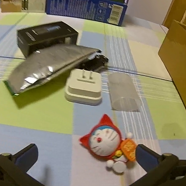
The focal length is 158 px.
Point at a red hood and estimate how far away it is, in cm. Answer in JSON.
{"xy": [105, 120], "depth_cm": 20.5}
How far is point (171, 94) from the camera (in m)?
0.340
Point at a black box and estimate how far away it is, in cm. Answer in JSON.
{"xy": [47, 37], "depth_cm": 31.0}
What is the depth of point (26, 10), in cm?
48.0
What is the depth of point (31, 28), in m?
0.322
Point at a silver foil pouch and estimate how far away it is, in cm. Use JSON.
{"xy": [49, 68], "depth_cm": 25.1}
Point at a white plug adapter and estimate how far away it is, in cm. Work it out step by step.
Location: (84, 88)
Edges: (65, 84), (101, 89)
Size in pixels = √((101 − 65)² + (89 − 84)²) = 36 px
True size ≈ 6.1 cm
Depth = focal length × true size ÷ size in pixels = 158 × 6.1 ÷ 36 = 26.8 cm
